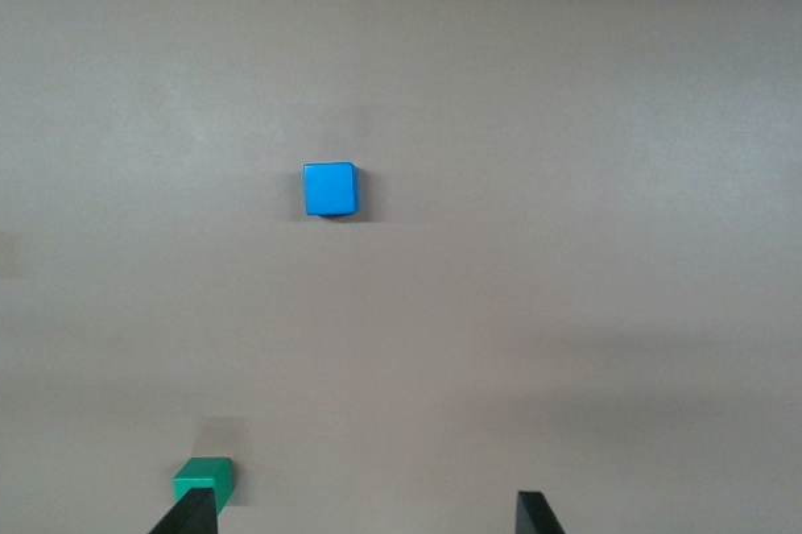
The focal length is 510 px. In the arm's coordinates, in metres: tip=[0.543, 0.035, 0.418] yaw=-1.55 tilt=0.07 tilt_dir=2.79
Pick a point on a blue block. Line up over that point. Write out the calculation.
Blue block: at (330, 183)
Where the gripper would land: (401, 305)
Offset right in the picture ≈ -0.067 m
Offset up in the picture ≈ 0.130 m
Picture right, in the arm's axes = (cos(yaw), sin(yaw)) = (cos(-1.55), sin(-1.55)) = (0.021, -1.000)
Picture up, in the arm's axes = (-sin(yaw), cos(yaw)) = (1.000, 0.021)
Move = offset right · picture right + offset up · picture up = -0.067 · (0.021, -1.000) + 0.130 · (1.000, 0.021) = (0.129, 0.070) m
Target = tip + move = (0.543, 0.035) + (0.129, 0.070) = (0.672, 0.105) m
Length of the move = √(0.129² + 0.070²) = 0.147 m
Lined up already (within 0.02 m)? 0.147 ≥ 0.02, so no
